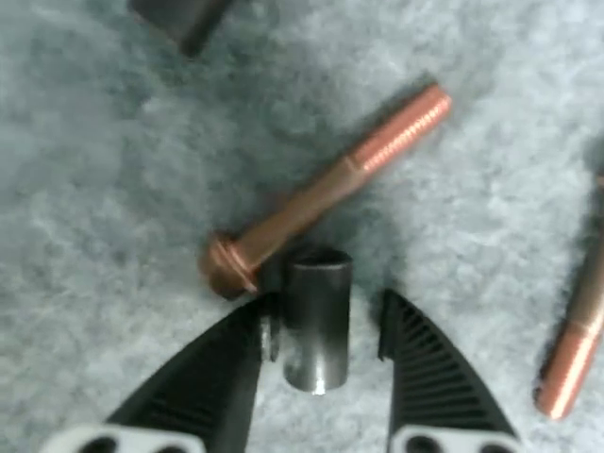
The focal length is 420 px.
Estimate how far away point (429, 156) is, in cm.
10.9
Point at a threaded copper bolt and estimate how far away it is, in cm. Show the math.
Position in the image: (229, 264)
Edge pixels: (210, 285), (424, 89)
Size in the image = sqrt((424 - 210)^2 + (285 - 89)^2) = 290 px
Actual size ≈ 7.1 cm
Depth = focal length * actual size / size in the image = 420 * 7.1 / 290 = 10.3 cm
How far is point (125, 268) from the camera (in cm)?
11.4
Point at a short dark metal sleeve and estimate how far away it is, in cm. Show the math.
Position in the image: (317, 280)
Edge pixels: (312, 393), (318, 247)
Size in the image = sqrt((318 - 312)^2 + (393 - 247)^2) = 146 px
Actual size ≈ 3.6 cm
Depth = focal length * actual size / size in the image = 420 * 3.6 / 146 = 10.4 cm
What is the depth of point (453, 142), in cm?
10.8
